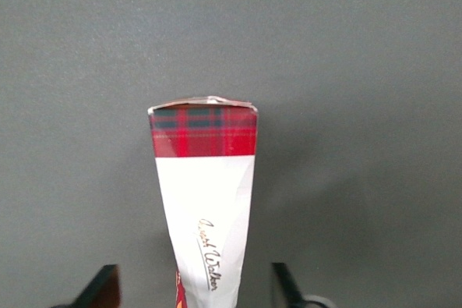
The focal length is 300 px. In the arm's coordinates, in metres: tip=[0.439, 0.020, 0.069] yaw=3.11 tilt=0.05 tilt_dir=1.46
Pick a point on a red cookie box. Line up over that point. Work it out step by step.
Red cookie box: at (206, 185)
Where the gripper would land: (192, 270)
Error right in the picture ≈ 0.010 m
Error up in the picture ≈ 0.058 m
Picture right, in the arm's axes = (cos(yaw), sin(yaw)) = (cos(3.11), sin(3.11)) = (-1.000, 0.032)
Picture up, in the arm's axes = (-sin(yaw), cos(yaw)) = (-0.032, -1.000)
Move = error right · picture right + error up · picture up = 0.010 · (-1.000, 0.032) + 0.058 · (-0.032, -1.000) = (-0.012, -0.058) m
New position = tip + move = (0.439, 0.020) + (-0.012, -0.058) = (0.427, -0.038) m
Length of the move = √((-0.012)² + (-0.058)²) = 0.059 m
Already lined up (within 0.02 m)? 0.059 ≥ 0.02, so no
